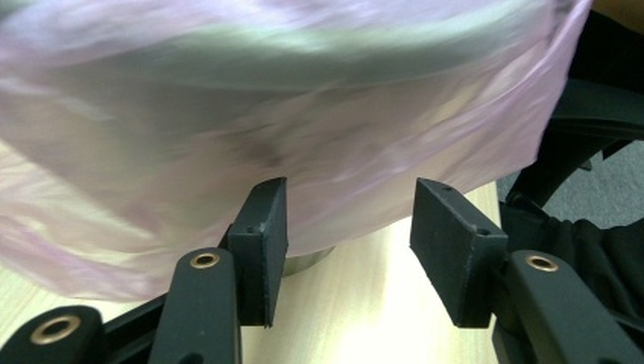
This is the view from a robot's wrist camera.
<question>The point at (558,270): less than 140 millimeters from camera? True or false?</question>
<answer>True</answer>
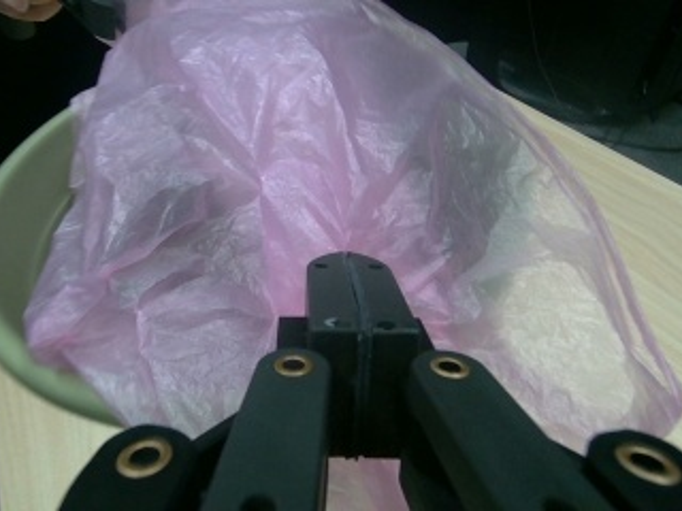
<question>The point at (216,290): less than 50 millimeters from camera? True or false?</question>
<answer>False</answer>
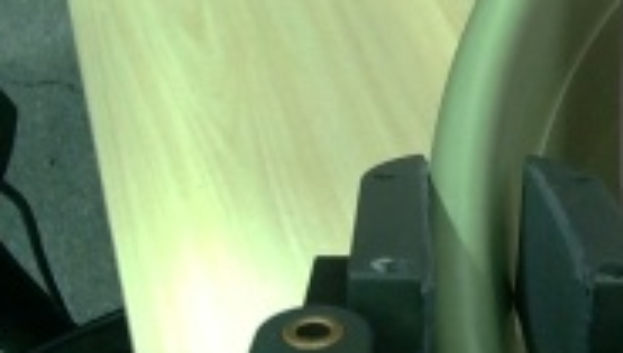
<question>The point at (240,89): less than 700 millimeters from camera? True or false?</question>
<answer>True</answer>
